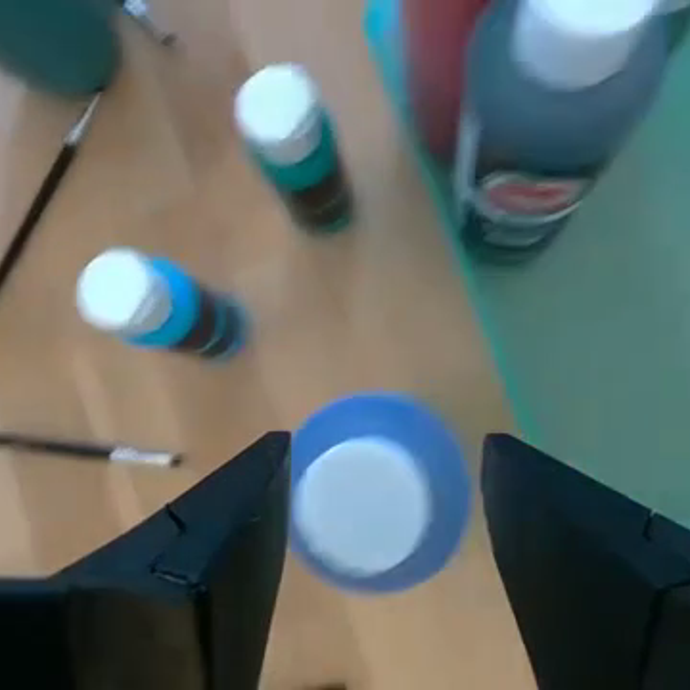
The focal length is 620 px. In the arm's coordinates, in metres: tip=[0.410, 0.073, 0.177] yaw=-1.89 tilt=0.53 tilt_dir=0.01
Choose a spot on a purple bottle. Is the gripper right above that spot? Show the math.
Purple bottle: pixel (370, 495)
Spot straight below the gripper: (394, 457)
Offset right in the picture ≈ -0.005 m
Offset up in the picture ≈ -0.007 m
Picture right, in the arm's axes = (cos(yaw), sin(yaw)) = (cos(-1.89), sin(-1.89)) = (-0.314, -0.949)
Picture up, in the arm's axes = (-sin(yaw), cos(yaw)) = (0.949, -0.314)
Move = offset right * picture right + offset up * picture up = -0.005 * (-0.314, -0.949) + (-0.007) * (0.949, -0.314) = (-0.005, 0.007) m
Goal = tip + move = (0.410, 0.073) + (-0.005, 0.007) = (0.405, 0.080) m
Length of the move = sqrt((-0.005)^2 + 0.007^2) = 0.009 m
Lined up (within 0.02 m)? 0.009 < 0.02, so yes
